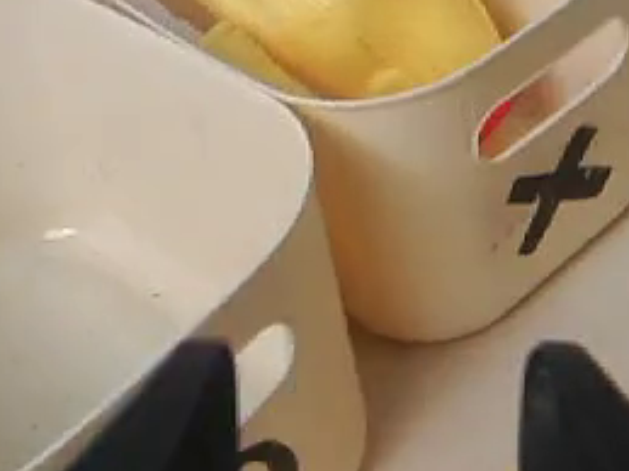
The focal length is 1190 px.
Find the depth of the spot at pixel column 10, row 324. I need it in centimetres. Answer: Estimated at 53.9 cm.
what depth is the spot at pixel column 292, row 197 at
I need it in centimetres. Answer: 35.9 cm.
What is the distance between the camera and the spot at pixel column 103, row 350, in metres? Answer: Close to 0.516 m.
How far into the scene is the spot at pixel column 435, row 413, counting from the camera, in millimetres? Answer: I'd estimate 459 mm.
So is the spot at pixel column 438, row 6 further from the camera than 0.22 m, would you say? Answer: Yes
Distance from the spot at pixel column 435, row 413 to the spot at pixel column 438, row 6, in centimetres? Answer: Around 16.7 cm.
